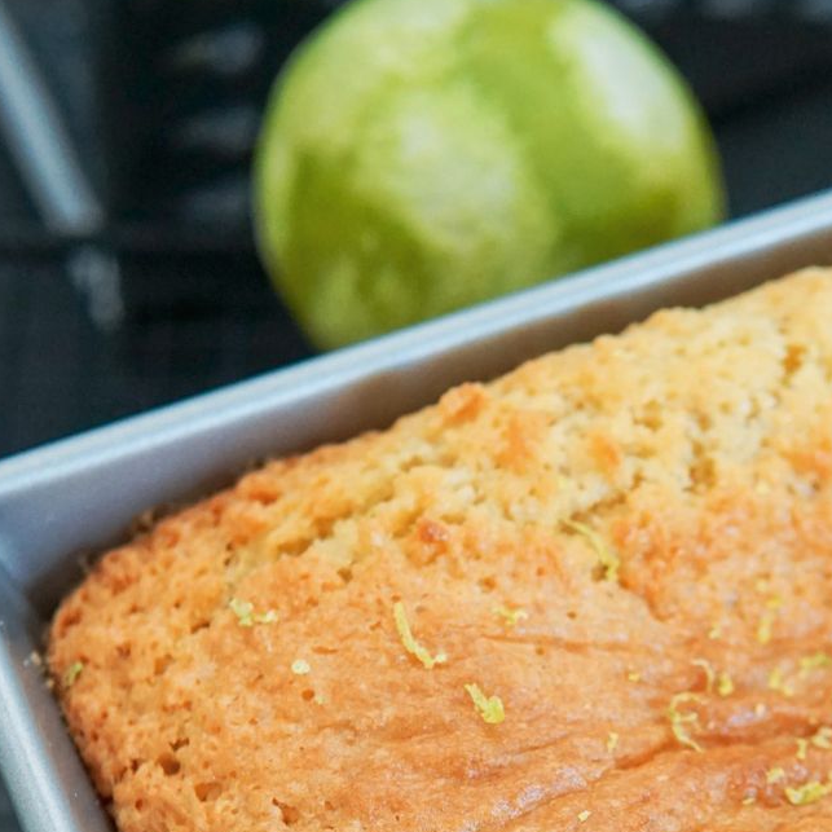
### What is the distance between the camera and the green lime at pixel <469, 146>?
Roughly 35.2 centimeters from the viewpoint.

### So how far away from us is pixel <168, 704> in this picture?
It's roughly 31.5 centimeters from the lens.

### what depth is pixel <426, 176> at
35.2 centimeters or so.

